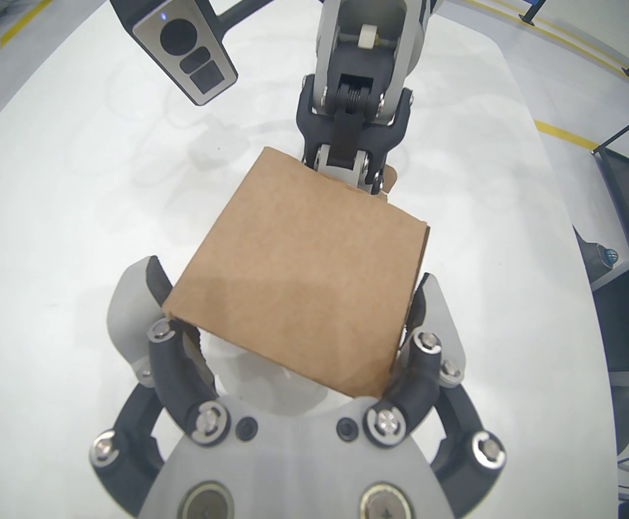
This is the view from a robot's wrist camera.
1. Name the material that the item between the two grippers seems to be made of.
Brown cardboard
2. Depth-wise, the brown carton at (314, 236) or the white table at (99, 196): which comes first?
the brown carton
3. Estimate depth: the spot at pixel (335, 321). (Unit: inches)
roughly 3.6 inches
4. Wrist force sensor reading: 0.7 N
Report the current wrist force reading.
0.7 N
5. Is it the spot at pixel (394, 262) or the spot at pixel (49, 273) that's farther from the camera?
the spot at pixel (49, 273)
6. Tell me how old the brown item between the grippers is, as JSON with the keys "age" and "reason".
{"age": null, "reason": "The photo doesn't show how old it is."}
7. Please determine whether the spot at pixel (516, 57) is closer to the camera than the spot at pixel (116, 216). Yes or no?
no
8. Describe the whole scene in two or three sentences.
A gripper with two jaws at the bottom of the view is around a brown cardboard box, while another grey and black gripper reaches it from the far side. Below them is a large white surface with rounded edges. A grey floor with yellow lines can be seen in the background.
